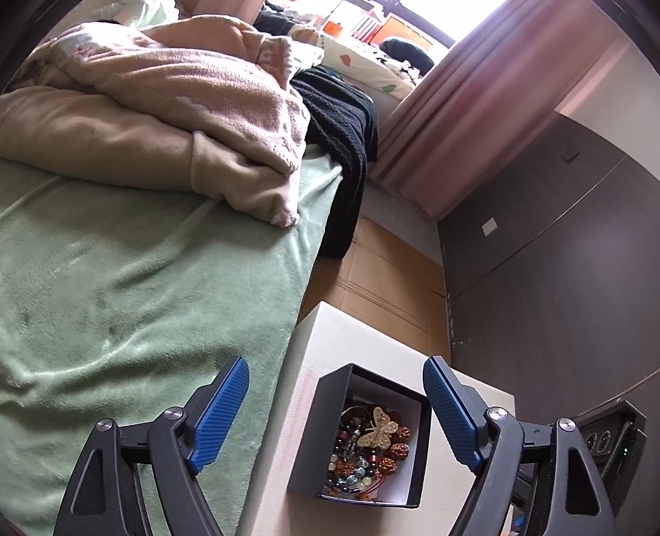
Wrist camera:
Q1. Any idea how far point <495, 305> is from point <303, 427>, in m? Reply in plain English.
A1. As the crow flies, point <495, 305> to point <303, 427> is 1.020m.

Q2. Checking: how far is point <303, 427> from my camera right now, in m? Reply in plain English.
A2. Point <303, 427> sits 0.211m from the camera.

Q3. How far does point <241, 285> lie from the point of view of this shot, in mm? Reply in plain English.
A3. The depth of point <241, 285> is 266mm.

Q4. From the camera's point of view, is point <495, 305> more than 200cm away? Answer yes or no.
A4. no

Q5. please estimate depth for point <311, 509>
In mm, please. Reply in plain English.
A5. Looking through the camera, point <311, 509> is about 162mm away.

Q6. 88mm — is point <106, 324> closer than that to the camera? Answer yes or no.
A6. no

